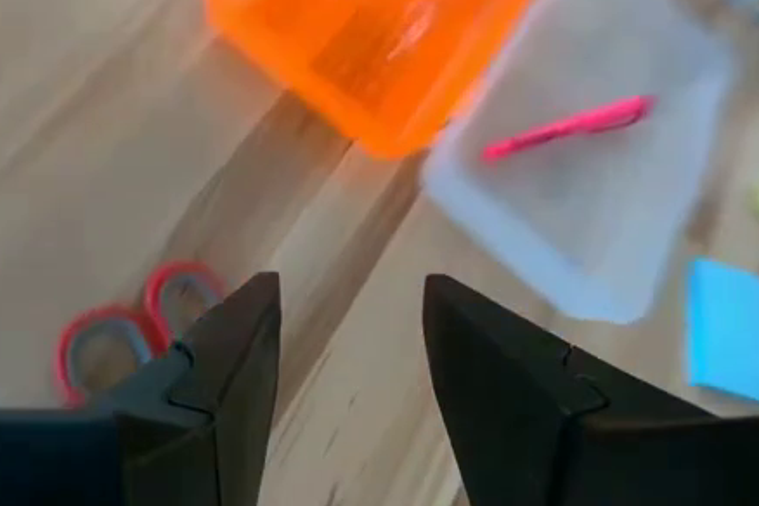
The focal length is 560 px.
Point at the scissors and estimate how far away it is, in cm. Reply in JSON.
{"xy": [146, 328], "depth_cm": 23.6}
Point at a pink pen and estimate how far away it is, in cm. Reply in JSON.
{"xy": [621, 113], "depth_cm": 34.3}
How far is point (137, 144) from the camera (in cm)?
25.8
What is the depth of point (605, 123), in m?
0.346
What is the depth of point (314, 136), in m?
0.288
